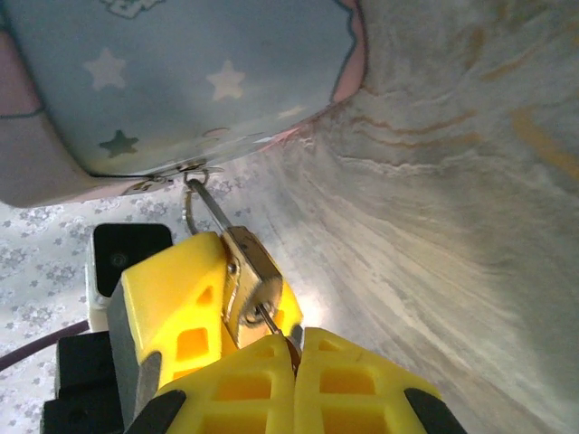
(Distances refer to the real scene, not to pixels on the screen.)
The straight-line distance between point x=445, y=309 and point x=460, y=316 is 0.005 meters.
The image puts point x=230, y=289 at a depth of 0.107 meters.
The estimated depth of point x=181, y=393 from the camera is 0.062 meters.
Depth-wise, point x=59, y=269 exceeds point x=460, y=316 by 0.551 meters.
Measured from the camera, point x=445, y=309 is 0.077 meters away.
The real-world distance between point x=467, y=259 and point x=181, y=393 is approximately 0.056 meters.
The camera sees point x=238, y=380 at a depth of 0.071 meters.
